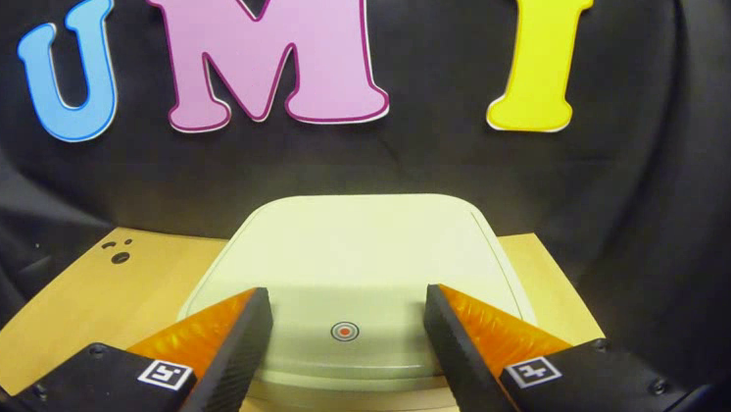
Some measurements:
How much is the distance from the spot at pixel (x=534, y=97) to the spot at pixel (x=449, y=304)?
A) 79.8 cm
B) 153.8 cm
C) 41.4 cm
C
Estimate how far from the lens the spot at pixel (x=539, y=101) is.
A) 67.2 cm
B) 24.8 cm
C) 40.8 cm
C
Tell me how far it is between the spot at pixel (x=541, y=187) and the spot at pixel (x=91, y=105).
A) 33.3 cm
B) 53.4 cm
C) 20.8 cm
D) 85.4 cm
D
is the camera less than 20 cm away from the spot at pixel (x=541, y=187)
A) No
B) Yes
A
Measured from the camera, is the spot at pixel (x=91, y=105) farther than the spot at pixel (x=449, y=304)?
A) Yes
B) No
A
